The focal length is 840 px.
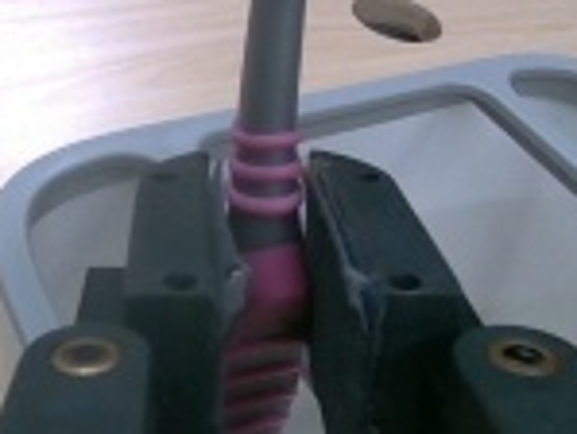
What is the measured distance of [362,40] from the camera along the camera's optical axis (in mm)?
431

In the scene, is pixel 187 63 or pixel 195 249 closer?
pixel 195 249

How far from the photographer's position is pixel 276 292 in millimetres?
96

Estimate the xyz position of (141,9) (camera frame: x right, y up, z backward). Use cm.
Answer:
(-7.3, 10.2, -40.3)

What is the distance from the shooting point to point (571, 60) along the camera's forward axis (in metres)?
0.201

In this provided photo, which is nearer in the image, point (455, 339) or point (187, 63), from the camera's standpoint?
point (455, 339)

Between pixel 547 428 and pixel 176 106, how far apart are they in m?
0.299

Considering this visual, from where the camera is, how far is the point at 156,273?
0.080 meters

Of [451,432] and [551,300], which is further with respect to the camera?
[551,300]

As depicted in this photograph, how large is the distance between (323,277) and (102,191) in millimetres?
61

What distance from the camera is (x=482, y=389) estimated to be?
7.0cm

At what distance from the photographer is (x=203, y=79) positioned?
372 mm

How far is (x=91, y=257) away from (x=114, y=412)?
8.0 centimetres

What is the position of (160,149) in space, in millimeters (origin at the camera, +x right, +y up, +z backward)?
(-22, 12, -144)

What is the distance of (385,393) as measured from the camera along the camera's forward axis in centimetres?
8.1

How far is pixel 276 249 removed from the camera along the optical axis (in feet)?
0.324

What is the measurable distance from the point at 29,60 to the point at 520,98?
0.234 m
